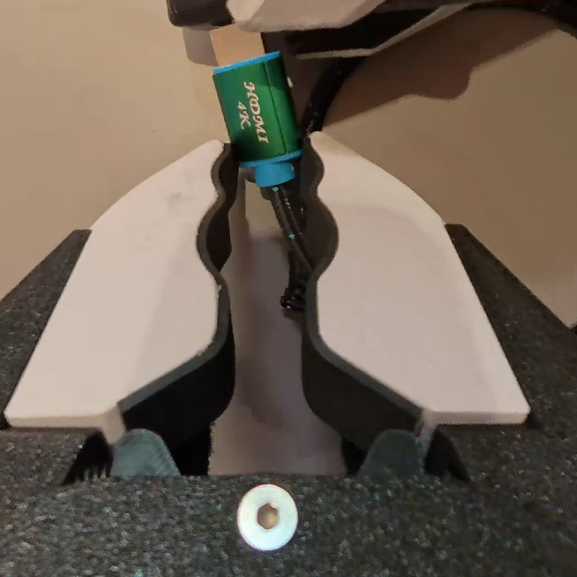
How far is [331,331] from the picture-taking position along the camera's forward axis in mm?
77

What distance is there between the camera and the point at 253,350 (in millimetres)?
163

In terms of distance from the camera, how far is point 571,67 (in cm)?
14.4

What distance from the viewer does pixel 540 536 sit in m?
0.056

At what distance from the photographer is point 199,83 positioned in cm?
14.1

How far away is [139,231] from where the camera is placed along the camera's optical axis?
0.092 m

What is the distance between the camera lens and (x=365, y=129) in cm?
14.7

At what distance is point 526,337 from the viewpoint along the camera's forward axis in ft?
0.254

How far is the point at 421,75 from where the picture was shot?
5.63 inches

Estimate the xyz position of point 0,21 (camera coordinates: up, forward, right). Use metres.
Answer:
(0.082, 0.134, -0.089)
